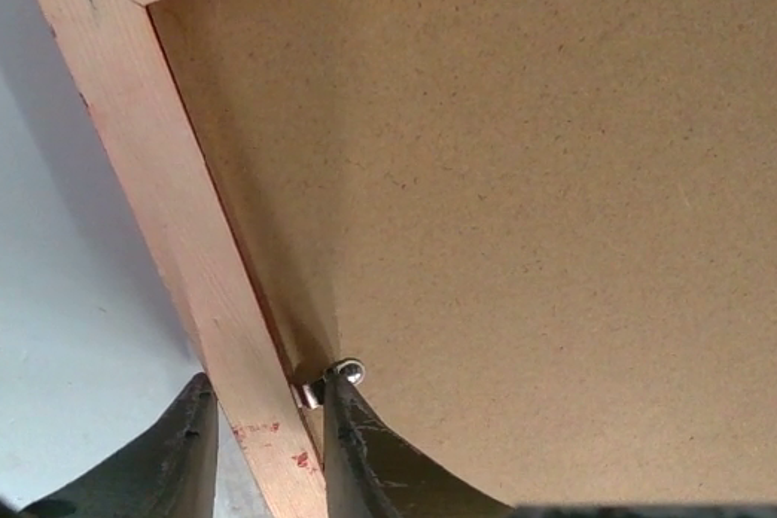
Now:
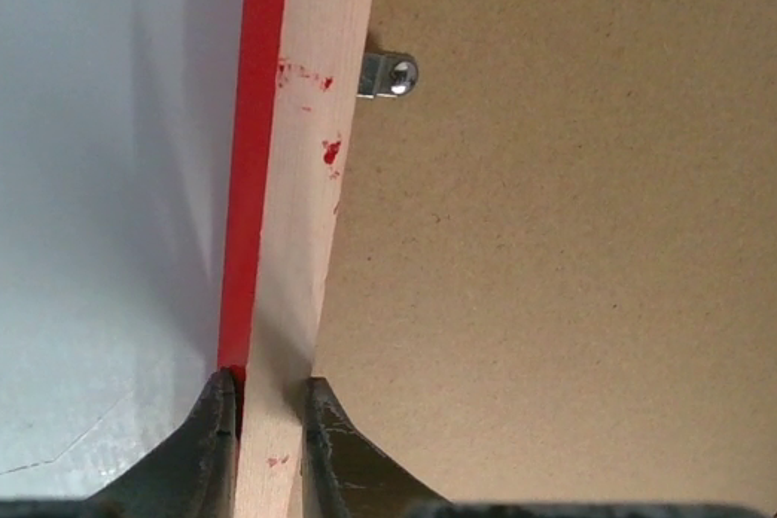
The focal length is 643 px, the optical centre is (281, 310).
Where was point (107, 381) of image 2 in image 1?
hidden
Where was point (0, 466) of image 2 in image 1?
hidden
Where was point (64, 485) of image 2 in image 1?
hidden
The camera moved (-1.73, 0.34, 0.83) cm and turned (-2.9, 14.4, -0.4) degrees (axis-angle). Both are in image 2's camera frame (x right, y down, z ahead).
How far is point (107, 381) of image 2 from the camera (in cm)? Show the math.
Same point in image 1: hidden, so can't triangulate
Depth by eye ≈ 15.0 cm
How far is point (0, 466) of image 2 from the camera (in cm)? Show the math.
Same point in image 1: hidden, so can't triangulate
Depth by eye ≈ 15.2 cm
